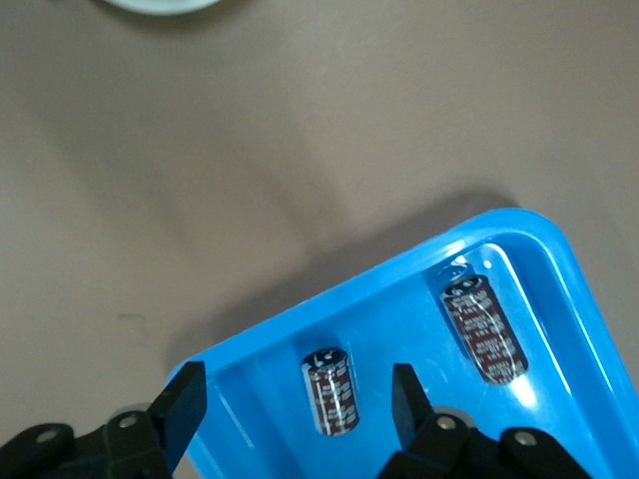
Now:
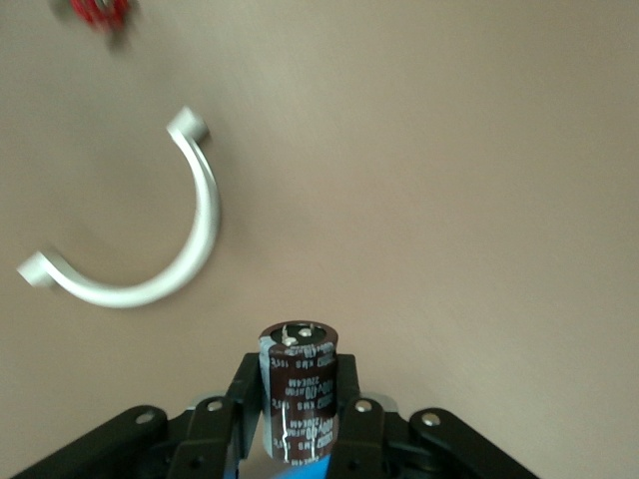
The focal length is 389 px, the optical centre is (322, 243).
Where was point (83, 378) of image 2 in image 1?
[100, 137]
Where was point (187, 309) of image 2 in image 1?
[249, 37]
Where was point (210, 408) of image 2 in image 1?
on the gripper
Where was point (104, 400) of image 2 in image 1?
[129, 170]
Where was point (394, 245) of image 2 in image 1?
out of view
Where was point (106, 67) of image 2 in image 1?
out of view
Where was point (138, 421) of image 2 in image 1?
on the gripper
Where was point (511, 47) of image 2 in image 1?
out of view
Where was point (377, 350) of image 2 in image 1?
[524, 111]
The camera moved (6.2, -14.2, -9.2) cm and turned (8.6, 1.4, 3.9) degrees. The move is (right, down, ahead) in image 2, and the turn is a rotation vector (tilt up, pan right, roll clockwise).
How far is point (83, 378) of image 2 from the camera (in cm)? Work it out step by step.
Same point in image 1: (100, 137)
Lens distortion: small
Corrected for the turn = (100, 137) rotated by (-8.6, -1.4, -3.9) degrees = (89, 212)
Shift in y = 212 - 378 = -166 px
Pixels from centre = 212 - 243 = -31 px
Depth = (focal length * move down - pixels from centre * move ahead) / shift = (389 * (-14.2) - (-31) * (-9.2)) / (-166) = (-5523.8 - 285.2) / (-166) = -5809 / (-166) = 35.0 cm
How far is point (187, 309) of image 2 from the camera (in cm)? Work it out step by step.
Same point in image 1: (249, 37)
Lens distortion: small
Corrected for the turn = (249, 37) rotated by (-8.6, -1.4, -3.9) degrees = (233, 111)
Shift in y = 111 - 309 = -198 px
Pixels from centre = 111 - 243 = -132 px
Depth = (focal length * move down - pixels from centre * move ahead) / shift = (389 * (-14.2) - (-132) * (-9.2)) / (-198) = (-5523.8 - 1214.4) / (-198) = -6738.2 / (-198) = 34.0 cm
